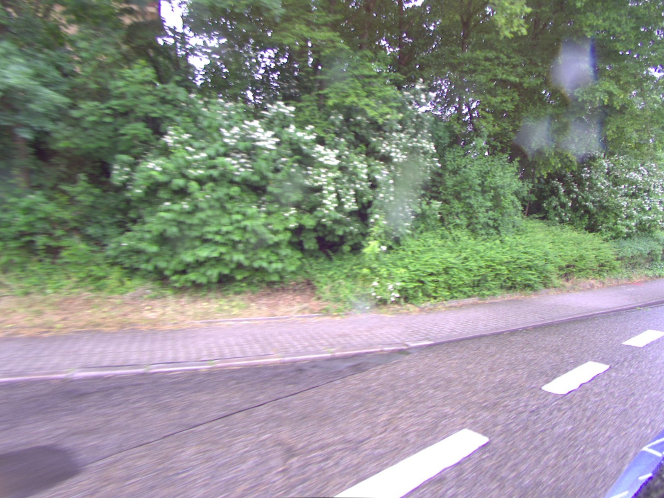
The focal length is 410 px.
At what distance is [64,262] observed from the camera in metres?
7.13

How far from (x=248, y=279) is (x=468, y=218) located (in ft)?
19.5

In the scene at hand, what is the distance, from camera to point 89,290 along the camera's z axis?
7.22 m

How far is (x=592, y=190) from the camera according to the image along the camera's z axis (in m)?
14.4

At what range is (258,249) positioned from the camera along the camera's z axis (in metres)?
7.73

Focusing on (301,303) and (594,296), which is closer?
(301,303)

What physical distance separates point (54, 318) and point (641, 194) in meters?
17.9

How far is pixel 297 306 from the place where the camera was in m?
7.46

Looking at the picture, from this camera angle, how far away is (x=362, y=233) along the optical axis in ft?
29.8

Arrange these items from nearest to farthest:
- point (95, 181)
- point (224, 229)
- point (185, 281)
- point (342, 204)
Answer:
point (224, 229), point (185, 281), point (342, 204), point (95, 181)

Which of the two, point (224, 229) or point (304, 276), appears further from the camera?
point (304, 276)

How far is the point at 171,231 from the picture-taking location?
6947 mm

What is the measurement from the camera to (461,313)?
801 cm

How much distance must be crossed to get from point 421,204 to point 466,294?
2221mm

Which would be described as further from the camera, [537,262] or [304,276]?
[537,262]

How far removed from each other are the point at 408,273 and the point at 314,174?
2.67 m

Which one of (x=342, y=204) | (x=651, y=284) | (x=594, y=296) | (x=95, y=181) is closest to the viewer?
(x=342, y=204)

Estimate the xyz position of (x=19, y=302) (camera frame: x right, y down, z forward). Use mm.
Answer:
(-5090, 841, 6643)

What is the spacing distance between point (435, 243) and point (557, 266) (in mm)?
4049

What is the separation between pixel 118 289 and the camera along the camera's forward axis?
7.40m

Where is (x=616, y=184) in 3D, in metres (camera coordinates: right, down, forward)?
(10.03, -2.18, 14.67)

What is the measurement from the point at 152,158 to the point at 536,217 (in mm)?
12387

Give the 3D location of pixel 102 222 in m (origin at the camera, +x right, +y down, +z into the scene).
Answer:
(-4.42, -0.49, 7.86)
